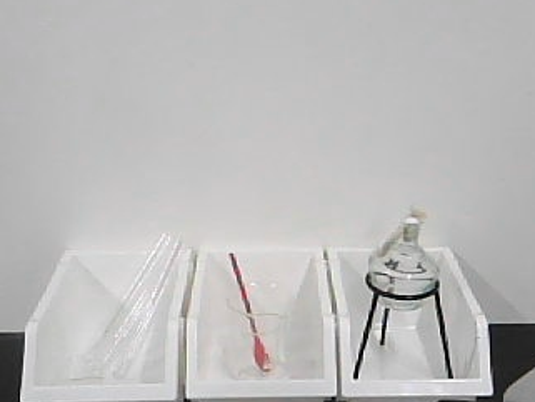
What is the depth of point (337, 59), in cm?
92.2
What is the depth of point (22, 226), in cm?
99.1
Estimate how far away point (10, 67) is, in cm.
92.0
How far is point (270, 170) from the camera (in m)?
0.975
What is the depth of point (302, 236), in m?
1.012
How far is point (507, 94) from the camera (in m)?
0.946
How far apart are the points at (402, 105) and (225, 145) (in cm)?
21.0
